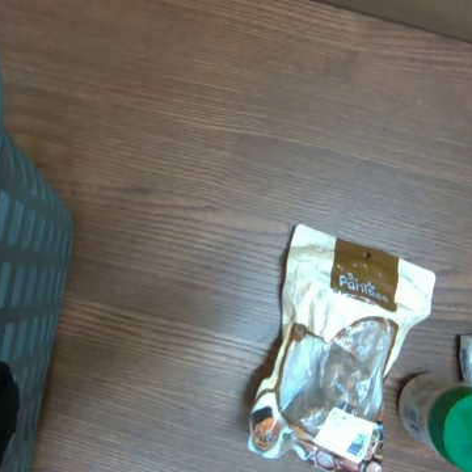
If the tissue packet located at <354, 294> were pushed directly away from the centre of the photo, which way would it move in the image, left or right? right
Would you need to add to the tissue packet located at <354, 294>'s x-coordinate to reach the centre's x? no
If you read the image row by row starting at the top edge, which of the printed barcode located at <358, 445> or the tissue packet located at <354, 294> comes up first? the tissue packet
